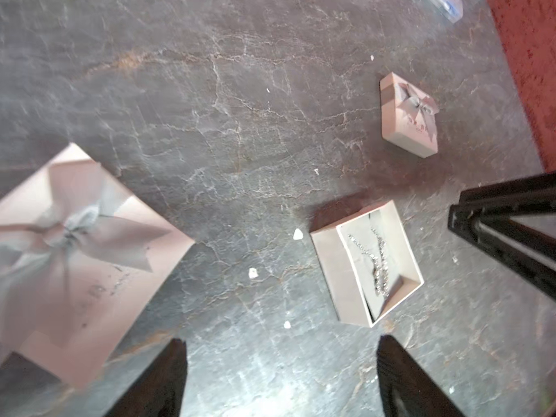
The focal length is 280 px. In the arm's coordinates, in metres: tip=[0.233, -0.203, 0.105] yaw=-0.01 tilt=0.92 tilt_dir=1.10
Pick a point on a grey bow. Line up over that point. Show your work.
Grey bow: at (44, 260)
Spot straight below the gripper: (205, 325)
Error right in the picture ≈ -0.079 m
Error up in the picture ≈ 0.029 m
Picture right, in the arm's axes = (cos(yaw), sin(yaw)) = (cos(-0.01), sin(-0.01)) = (1.000, -0.010)
Picture up, in the arm's axes = (-sin(yaw), cos(yaw)) = (0.010, 1.000)
Move = error right × picture right + error up × picture up = -0.079 × (1.000, -0.010) + 0.029 × (0.010, 1.000) = (-0.079, 0.030) m
Target = tip + move = (0.233, -0.203) + (-0.079, 0.030) = (0.154, -0.173) m
Length of the move = √((-0.079)² + 0.030²) = 0.085 m
Lined up before the move (within 0.02 m)? 0.085 ≥ 0.02, so no
